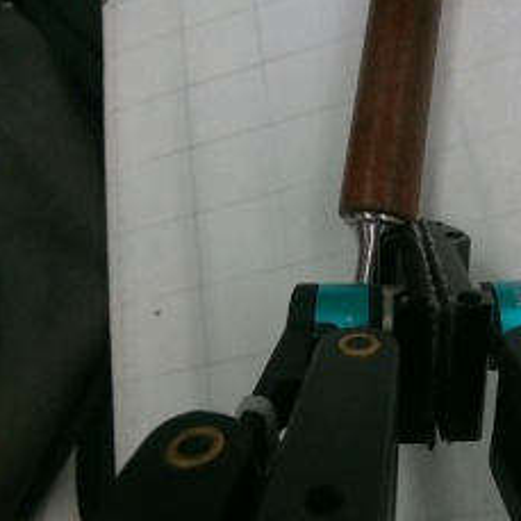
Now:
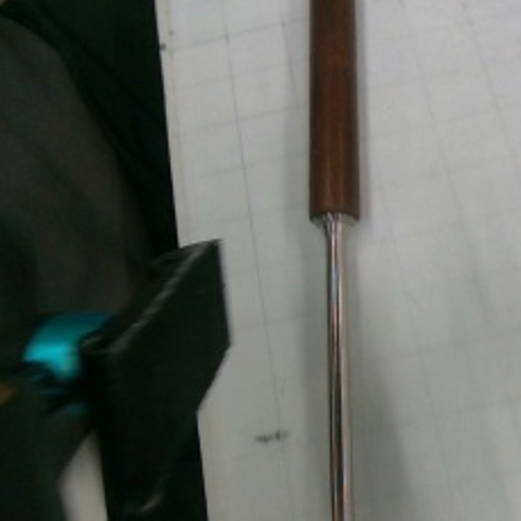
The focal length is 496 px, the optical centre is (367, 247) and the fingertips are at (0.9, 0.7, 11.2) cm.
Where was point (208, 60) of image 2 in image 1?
[154, 12]
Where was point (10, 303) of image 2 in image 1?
out of view
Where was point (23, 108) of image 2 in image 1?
out of view
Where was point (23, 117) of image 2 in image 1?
out of view
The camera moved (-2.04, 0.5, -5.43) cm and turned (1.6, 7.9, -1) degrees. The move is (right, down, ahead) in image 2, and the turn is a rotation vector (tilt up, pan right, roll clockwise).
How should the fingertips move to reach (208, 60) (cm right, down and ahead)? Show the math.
Match in image 1: (154, 12)
Lens distortion: small
Corrected for the turn = (154, 12) rotated by (-1.6, -7.9, 1) degrees = (75, 8)
Shift in x = 75 - 208 = -133 px
Pixels from centre = 75 - 367 = -292 px
Depth = (focal length * move right - pixels from centre * move ahead) / shift = (496 * (-2.04) - (-292) * (-5.43)) / (-133) = (-1011.84 - 1585.56) / (-133) = -2597.4 / (-133) = 19.5 cm
Right of the camera = (x - centre x) * depth / focal length = (208 - 367) * 19.5 / 496 = -6.3 cm
Down from the camera = (y - centre y) * depth / focal length = (60 - 247) * 19.5 / 496 = -7.4 cm
Offset = (right, down, depth) - fingertips = (-6.3, -7.4, 19.5) - (0.9, 0.7, 11.2) = (-7.2, -8.1, 8.3) cm
Would closing now pinch that exact spot? no
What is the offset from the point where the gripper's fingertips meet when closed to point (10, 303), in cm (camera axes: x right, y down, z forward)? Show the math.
Match in image 1: out of view, so can't triangulate
Estimated depth ≈ 21.2 cm
Right of the camera ≈ -15.5 cm
Down from the camera ≈ 2.4 cm
Offset = (right, down, depth) - fingertips = (-15.5, 2.4, 21.2) - (0.9, 0.7, 11.2) = (-16.4, 1.7, 10.0) cm
Would closing now pinch that exact spot? no
